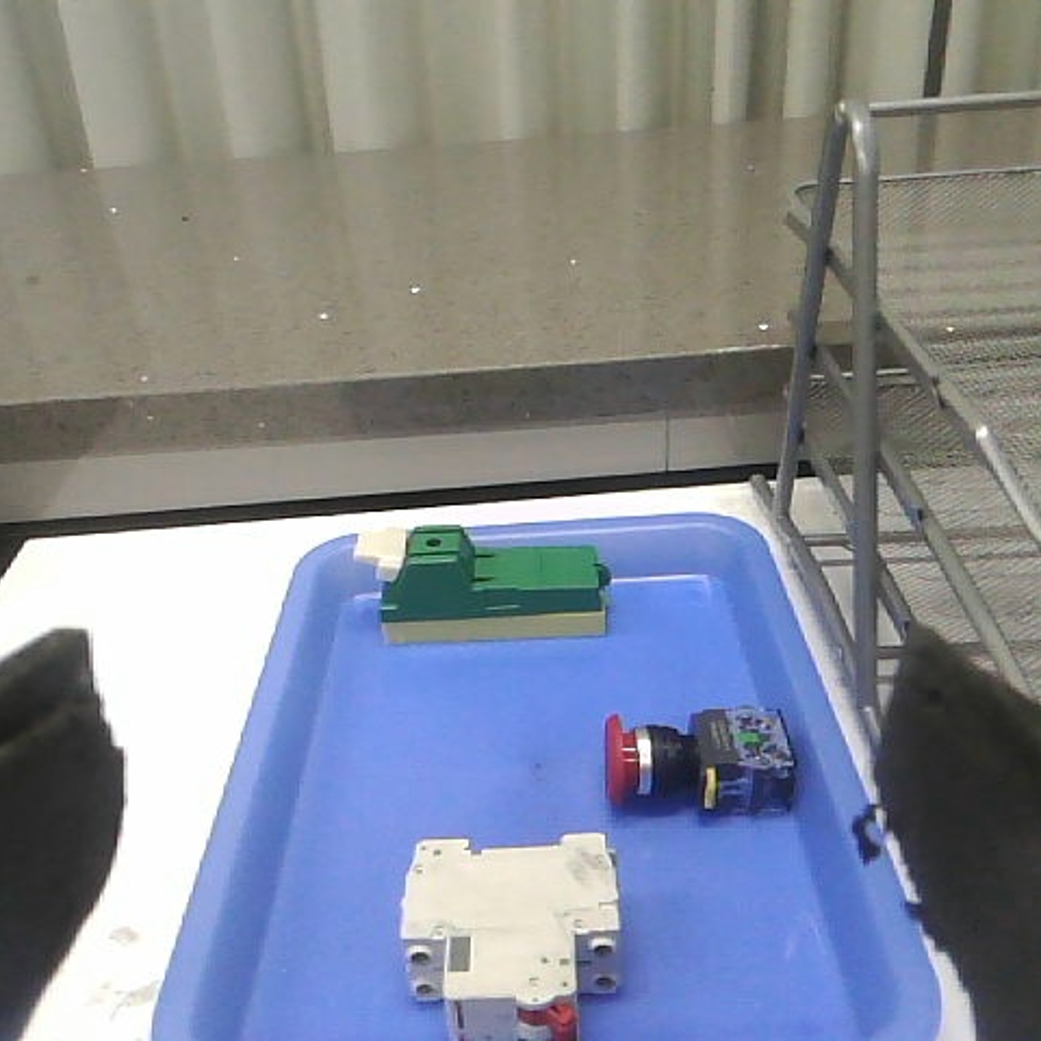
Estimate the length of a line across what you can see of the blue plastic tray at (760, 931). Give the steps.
Actual size ≈ 25.4 cm
Edges: (230, 778), (857, 778)
Size in pixels = 857 - 230 = 627 px
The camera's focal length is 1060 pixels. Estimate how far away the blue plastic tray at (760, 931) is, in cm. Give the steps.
Distance from the camera = focal length · actual size / size in pixels = 1060 · 25.4 / 627 = 42.9 cm
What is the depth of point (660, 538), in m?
0.587
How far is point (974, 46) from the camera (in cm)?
117.8
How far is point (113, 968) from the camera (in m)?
0.404
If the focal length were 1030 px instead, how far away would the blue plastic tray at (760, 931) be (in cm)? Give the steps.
Distance from the camera = focal length · actual size / size in pixels = 1030 · 25.4 / 627 = 41.7 cm
